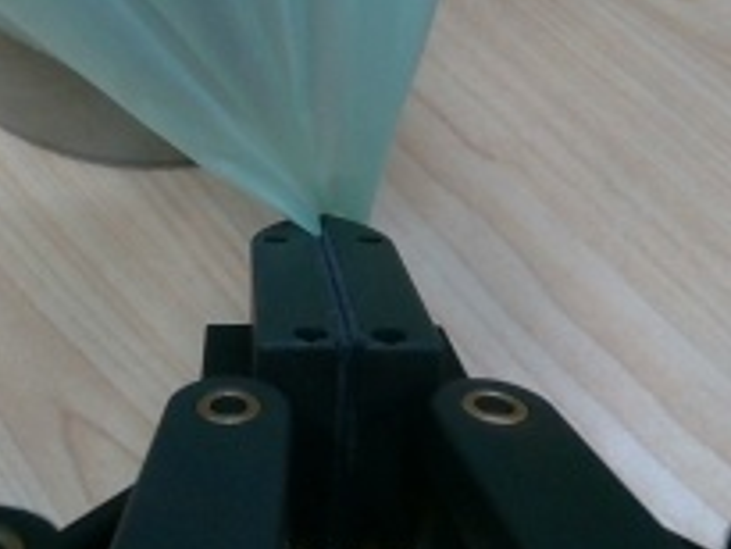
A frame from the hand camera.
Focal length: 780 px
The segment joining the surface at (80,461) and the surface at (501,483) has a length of 0.127 m.
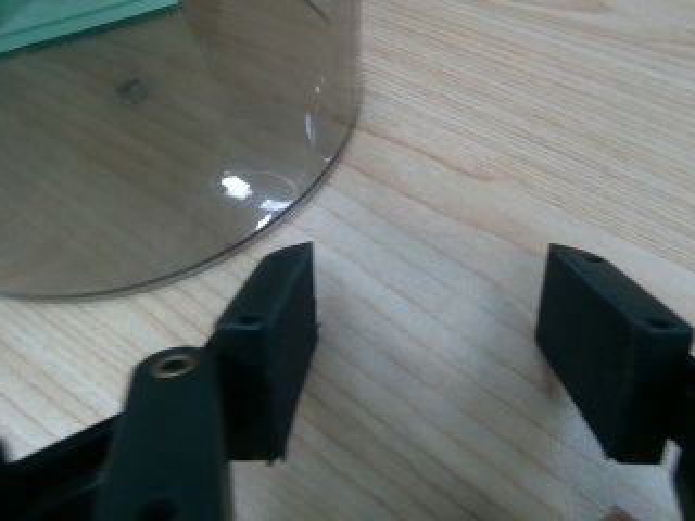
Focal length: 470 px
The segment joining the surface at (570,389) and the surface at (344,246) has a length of 0.062 m.
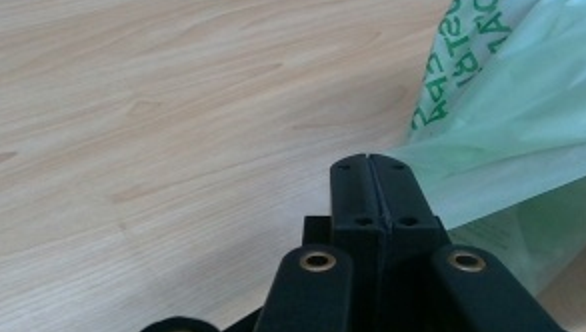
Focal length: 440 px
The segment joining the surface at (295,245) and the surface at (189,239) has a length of 0.056 m.
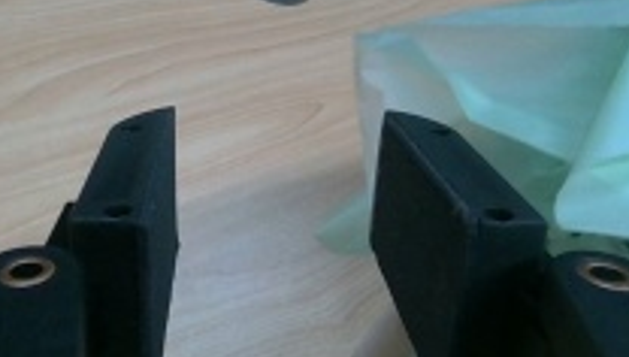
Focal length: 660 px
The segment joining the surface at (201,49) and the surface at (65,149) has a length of 0.106 m.
